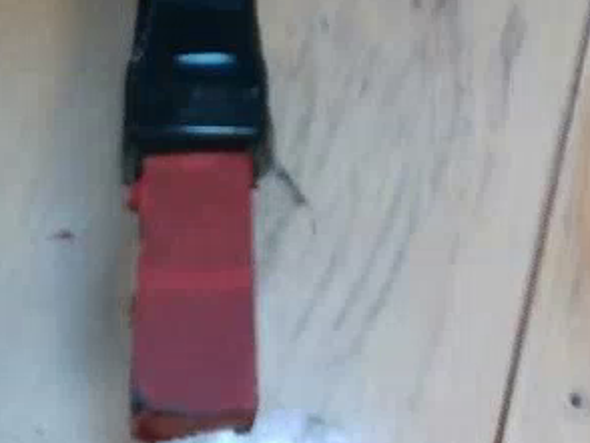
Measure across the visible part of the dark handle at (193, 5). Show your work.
Real size ≈ 2.1 cm
Edges: (139, 5), (255, 5)
Size in pixels = 255 - 139 = 116 px
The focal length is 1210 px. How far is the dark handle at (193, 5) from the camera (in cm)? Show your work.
Depth = focal length × real size / size in pixels = 1210 × 2.1 / 116 = 21.9 cm
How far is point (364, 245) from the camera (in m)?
0.325
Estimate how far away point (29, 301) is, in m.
0.312
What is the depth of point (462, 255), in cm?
32.5
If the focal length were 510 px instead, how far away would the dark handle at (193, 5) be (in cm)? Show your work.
Depth = focal length × real size / size in pixels = 510 × 2.1 / 116 = 9.2 cm
